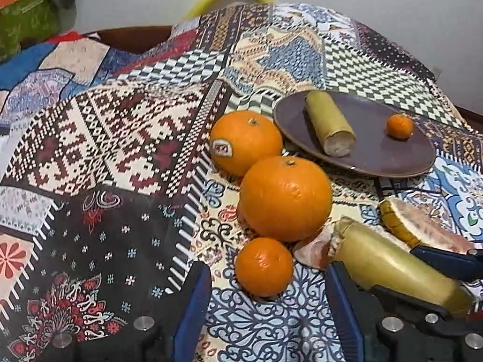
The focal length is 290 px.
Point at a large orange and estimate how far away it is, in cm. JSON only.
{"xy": [286, 192], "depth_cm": 18.2}
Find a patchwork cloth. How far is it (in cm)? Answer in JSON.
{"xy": [116, 186], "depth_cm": 20.0}
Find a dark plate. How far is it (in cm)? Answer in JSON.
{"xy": [377, 154], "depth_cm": 30.0}
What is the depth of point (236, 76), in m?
0.364
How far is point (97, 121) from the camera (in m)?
0.265
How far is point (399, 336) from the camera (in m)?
0.067
